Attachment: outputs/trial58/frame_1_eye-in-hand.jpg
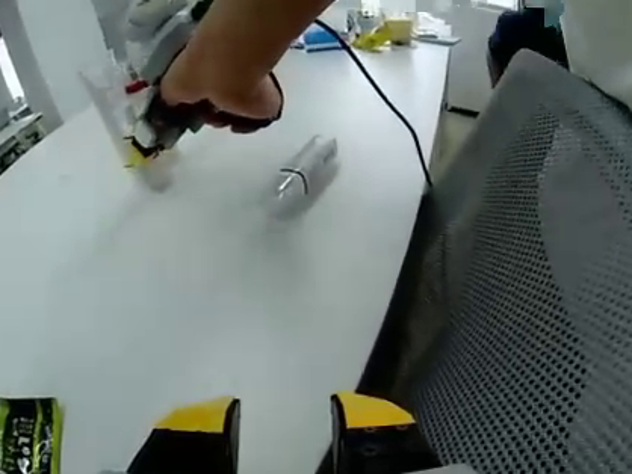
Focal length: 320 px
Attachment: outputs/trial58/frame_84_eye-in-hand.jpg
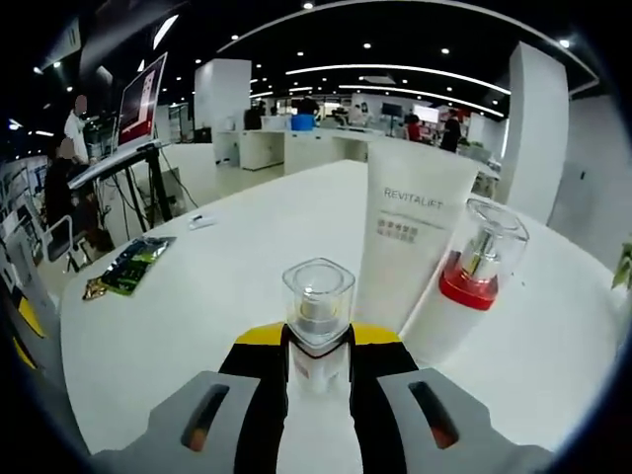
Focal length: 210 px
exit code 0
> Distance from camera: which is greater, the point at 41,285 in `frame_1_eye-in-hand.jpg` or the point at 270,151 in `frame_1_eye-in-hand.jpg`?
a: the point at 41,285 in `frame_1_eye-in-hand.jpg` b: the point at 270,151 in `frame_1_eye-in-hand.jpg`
b
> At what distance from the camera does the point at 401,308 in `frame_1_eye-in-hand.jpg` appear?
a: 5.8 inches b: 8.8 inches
b
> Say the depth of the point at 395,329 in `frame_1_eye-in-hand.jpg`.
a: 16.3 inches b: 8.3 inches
b
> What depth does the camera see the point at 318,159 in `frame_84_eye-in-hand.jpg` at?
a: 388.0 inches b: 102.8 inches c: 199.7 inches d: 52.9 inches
b
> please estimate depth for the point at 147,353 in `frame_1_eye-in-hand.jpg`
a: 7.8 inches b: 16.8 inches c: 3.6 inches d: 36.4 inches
a
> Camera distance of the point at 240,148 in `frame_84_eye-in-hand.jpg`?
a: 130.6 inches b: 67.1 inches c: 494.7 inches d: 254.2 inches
a
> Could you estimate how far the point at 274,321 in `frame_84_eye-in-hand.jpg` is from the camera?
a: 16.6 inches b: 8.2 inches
b
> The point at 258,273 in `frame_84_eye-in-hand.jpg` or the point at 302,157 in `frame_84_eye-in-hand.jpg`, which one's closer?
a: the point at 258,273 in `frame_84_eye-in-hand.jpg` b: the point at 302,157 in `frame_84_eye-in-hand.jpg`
a
